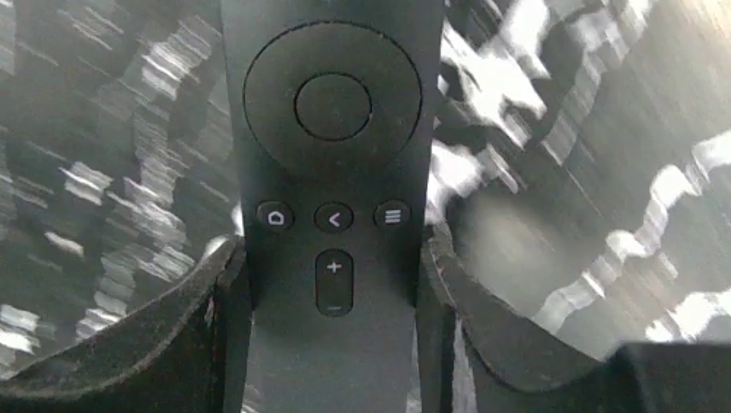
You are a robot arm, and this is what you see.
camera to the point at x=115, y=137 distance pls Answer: 0.252 meters
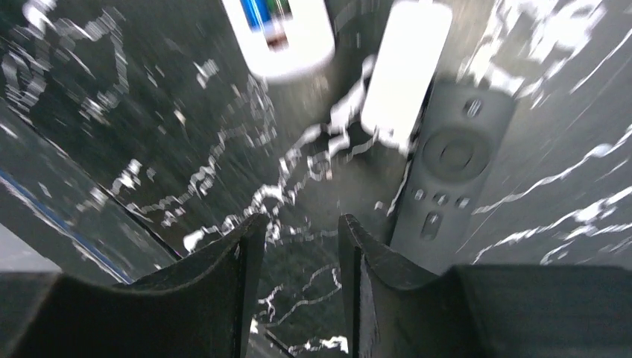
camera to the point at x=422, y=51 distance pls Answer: 0.153 meters
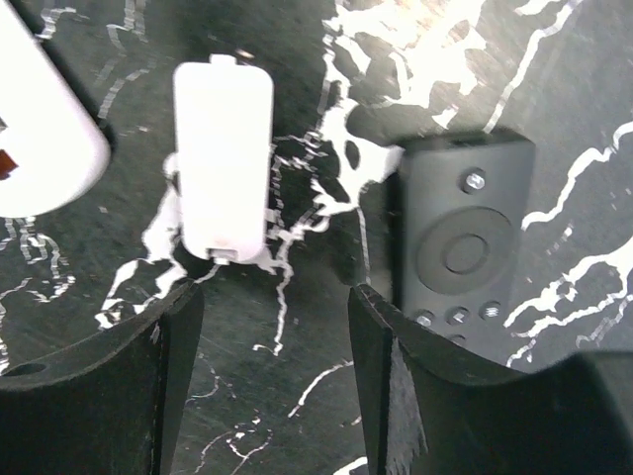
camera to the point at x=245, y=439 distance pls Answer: 0.204 meters
